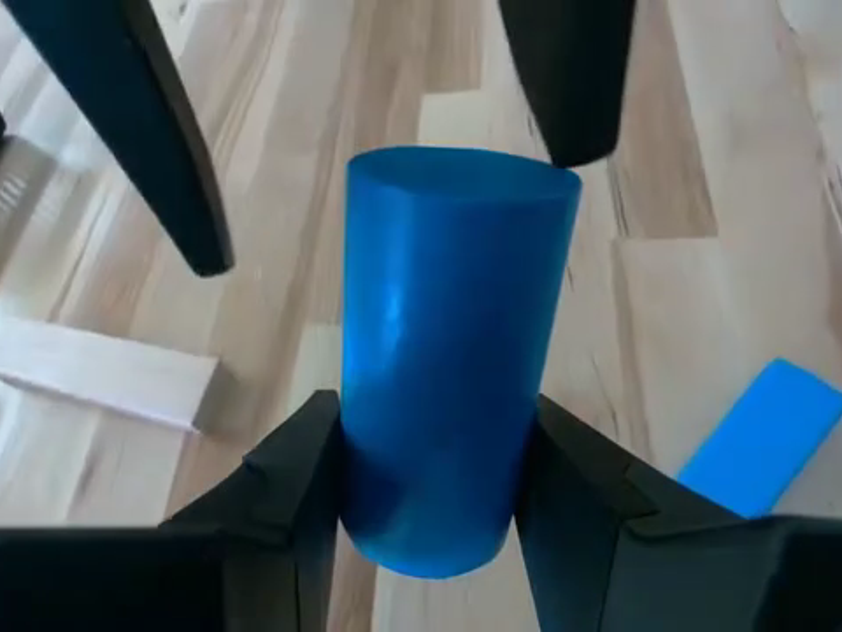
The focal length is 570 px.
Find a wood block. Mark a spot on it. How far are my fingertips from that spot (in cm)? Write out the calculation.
Where the fingertips would meet: at (425, 420), depth: about 11.0 cm
Wood block: at (144, 380), depth: about 24.4 cm
Forward = object depth - fingertip depth = 24.4 - 11.0 = 13.4 cm
Right of the fingertips: about -10.8 cm
Down from the fingertips: about 0.6 cm
Total distance = sqrt(forward^2 + right^2 + down^2) = sqrt(13.4^2 + (-10.8)^2 + 0.6^2) = 17.2 cm
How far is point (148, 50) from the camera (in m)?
0.075
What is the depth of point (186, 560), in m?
0.035
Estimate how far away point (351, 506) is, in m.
0.093
